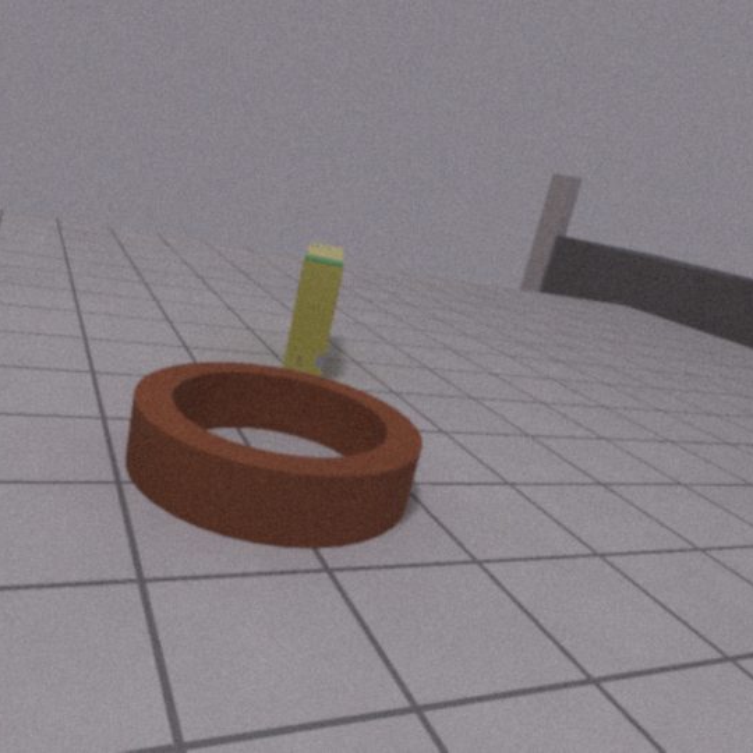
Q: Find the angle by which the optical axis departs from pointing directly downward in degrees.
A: 74
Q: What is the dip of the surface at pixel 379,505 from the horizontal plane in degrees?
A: 90
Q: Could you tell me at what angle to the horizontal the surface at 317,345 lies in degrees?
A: 90
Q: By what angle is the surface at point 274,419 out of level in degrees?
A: 90
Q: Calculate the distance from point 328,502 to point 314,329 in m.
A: 0.156
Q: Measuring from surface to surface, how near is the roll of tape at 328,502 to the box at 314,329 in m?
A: 0.058
